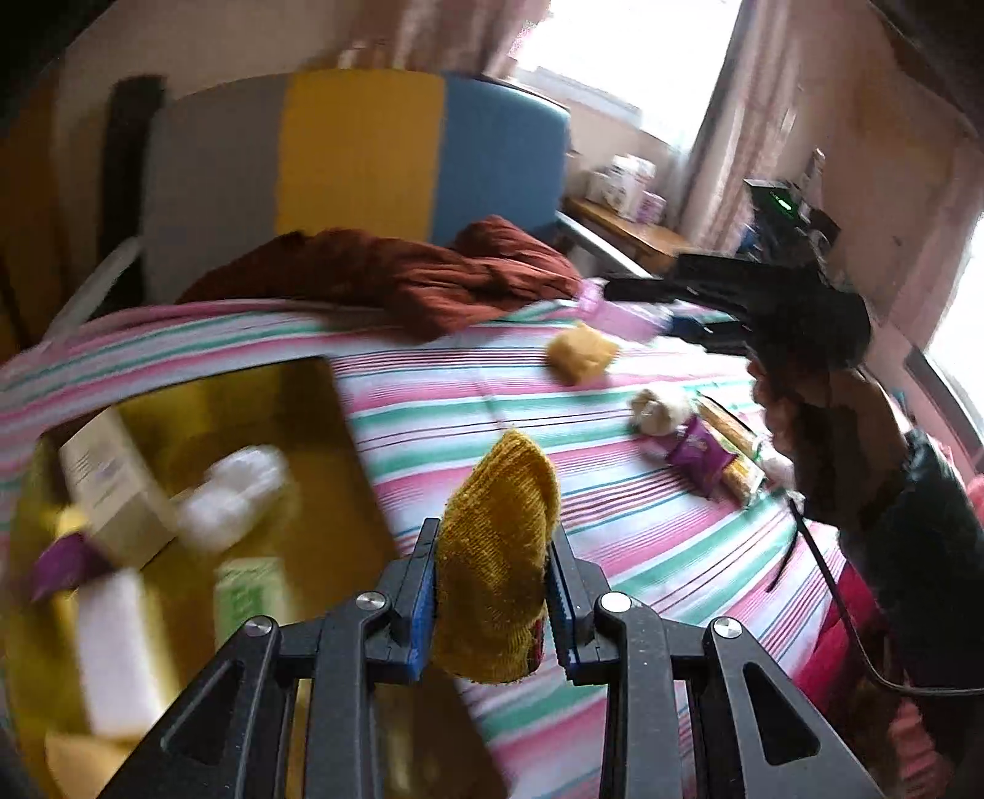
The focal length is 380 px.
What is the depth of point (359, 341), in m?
0.345
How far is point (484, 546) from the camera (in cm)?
9.1
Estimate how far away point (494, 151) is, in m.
0.767
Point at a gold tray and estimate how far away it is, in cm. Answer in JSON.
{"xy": [333, 542], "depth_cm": 20.9}
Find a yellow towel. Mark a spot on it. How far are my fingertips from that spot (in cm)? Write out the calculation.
Where the fingertips would meet: at (489, 529), depth ~ 13.1 cm
Yellow towel: at (500, 520), depth ~ 9.2 cm
Forward = object depth - fingertip depth = 9.2 - 13.1 = -3.9 cm
Right of the fingertips ~ 0.3 cm
Down from the fingertips ~ -1.3 cm
Total distance = sqrt(forward**2 + right**2 + down**2) = sqrt((-3.9)**2 + 0.3**2 + (-1.3)**2) = 4.1 cm
